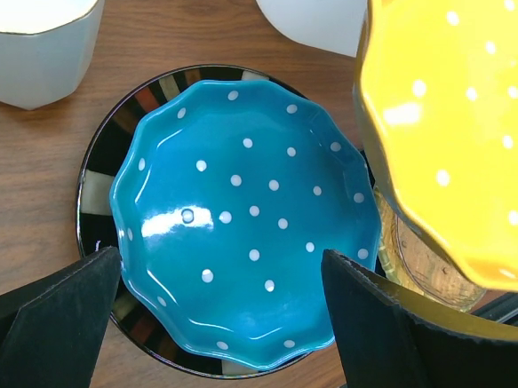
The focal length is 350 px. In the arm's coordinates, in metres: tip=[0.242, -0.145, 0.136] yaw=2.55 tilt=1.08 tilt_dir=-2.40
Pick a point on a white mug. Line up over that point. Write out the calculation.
White mug: pixel (23, 36)
Spot straight below the gripper: (173, 259)
Gap right in the image ~ -0.084 m
Gap up in the image ~ 0.087 m
Image right, in the arm's axes = (cos(yaw), sin(yaw)) = (cos(2.55), sin(2.55)) = (-0.830, 0.558)
Image up, in the arm's axes = (-sin(yaw), cos(yaw)) = (-0.558, -0.830)
Move = gap right * image right + gap up * image up = -0.084 * (-0.830, 0.558) + 0.087 * (-0.558, -0.830) = (0.021, -0.119) m
Target = tip + move = (0.242, -0.145) + (0.021, -0.119) = (0.263, -0.264) m
Length of the move = sqrt(0.021**2 + (-0.119)**2) = 0.121 m
Lined up before the move (within 0.02 m)? 0.121 >= 0.02, so no
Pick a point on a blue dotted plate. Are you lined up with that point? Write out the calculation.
Blue dotted plate: pixel (240, 180)
Spot straight below the gripper: (173, 259)
Gap right in the image ~ 0.046 m
Gap up in the image ~ 0.056 m
Image right, in the arm's axes = (cos(yaw), sin(yaw)) = (cos(2.55), sin(2.55)) = (-0.830, 0.558)
Image up, in the arm's axes = (-sin(yaw), cos(yaw)) = (-0.558, -0.830)
Move = gap right * image right + gap up * image up = 0.046 * (-0.830, 0.558) + 0.056 * (-0.558, -0.830) = (-0.069, -0.021) m
Target = tip + move = (0.242, -0.145) + (-0.069, -0.021) = (0.173, -0.166) m
Length of the move = sqrt((-0.069)**2 + (-0.021)**2) = 0.072 m
Lined up (within 0.02 m)? 0.072 >= 0.02, so no
